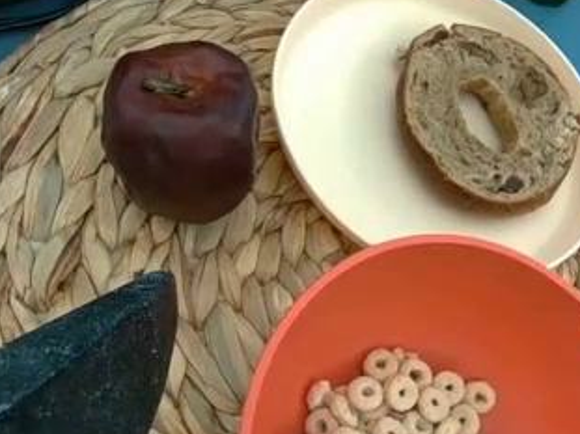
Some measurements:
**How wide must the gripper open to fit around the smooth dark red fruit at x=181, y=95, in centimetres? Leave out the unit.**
5.3

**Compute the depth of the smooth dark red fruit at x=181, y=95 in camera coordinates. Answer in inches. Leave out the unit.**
8.2

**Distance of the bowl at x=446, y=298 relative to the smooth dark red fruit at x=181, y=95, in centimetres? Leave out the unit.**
12.4

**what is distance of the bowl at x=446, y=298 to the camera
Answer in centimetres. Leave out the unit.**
23.5

